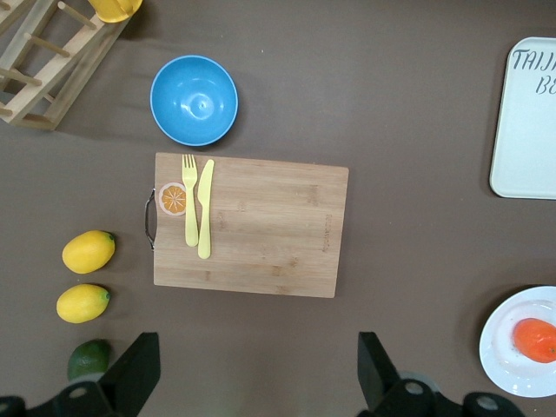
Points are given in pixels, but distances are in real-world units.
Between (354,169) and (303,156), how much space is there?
9.3cm

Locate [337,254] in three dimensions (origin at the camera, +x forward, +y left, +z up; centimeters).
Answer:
(60.1, -10.1, -7.5)

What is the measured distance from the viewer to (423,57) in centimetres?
56.3

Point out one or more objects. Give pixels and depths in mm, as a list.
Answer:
- plate (508, 366): 645 mm
- orange (536, 340): 602 mm

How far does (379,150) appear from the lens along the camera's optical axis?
23.09 inches

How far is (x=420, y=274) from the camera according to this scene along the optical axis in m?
0.624

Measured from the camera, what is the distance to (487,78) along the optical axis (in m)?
0.571

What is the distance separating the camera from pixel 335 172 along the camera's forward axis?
0.577m

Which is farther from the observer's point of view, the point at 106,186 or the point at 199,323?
the point at 199,323

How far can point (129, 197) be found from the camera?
1.929 feet

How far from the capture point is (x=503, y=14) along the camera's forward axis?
55.5 centimetres

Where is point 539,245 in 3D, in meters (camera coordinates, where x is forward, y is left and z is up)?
(0.621, -0.481, -0.062)

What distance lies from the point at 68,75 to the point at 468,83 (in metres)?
0.671

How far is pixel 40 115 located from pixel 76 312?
32.5 centimetres

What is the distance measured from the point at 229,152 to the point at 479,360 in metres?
0.625

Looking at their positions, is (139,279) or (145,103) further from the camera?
(139,279)

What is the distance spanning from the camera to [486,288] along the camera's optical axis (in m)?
0.632

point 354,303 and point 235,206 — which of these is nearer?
point 235,206
